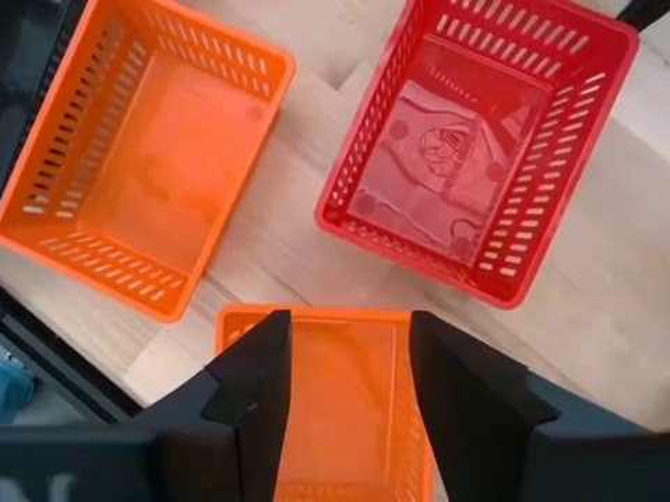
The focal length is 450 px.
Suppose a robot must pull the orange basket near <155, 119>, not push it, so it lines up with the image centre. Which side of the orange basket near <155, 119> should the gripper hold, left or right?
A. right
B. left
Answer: A
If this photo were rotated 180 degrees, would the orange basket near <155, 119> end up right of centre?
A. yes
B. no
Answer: A
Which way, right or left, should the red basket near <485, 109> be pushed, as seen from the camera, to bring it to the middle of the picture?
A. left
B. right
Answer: A
